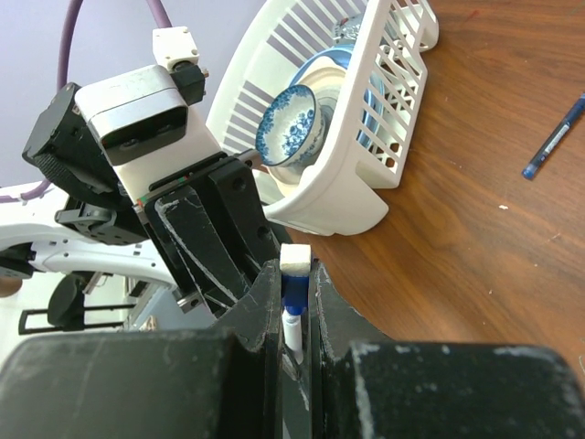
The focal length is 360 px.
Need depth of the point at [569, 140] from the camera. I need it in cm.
~34.1 centimeters
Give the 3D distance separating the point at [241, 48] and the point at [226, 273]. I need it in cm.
~52.6 centimeters
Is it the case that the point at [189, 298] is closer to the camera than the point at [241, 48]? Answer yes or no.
yes
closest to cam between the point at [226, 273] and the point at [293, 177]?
the point at [226, 273]
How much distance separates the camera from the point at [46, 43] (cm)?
~53.2 centimeters
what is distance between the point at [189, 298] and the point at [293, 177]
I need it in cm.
~30.0 centimeters
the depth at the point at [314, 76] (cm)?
~54.4 centimeters
